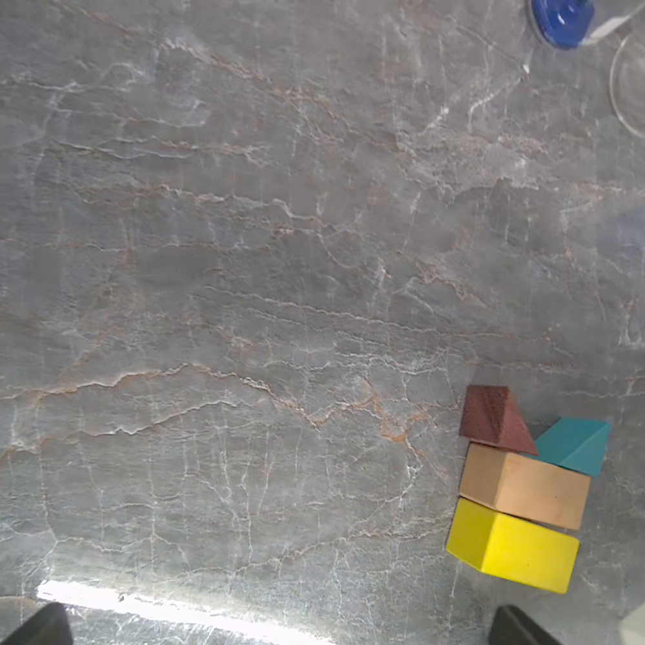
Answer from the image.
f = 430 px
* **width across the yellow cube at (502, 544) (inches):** 1.2
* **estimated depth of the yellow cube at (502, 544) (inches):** 8.7
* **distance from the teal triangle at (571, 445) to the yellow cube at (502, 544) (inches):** 2.7
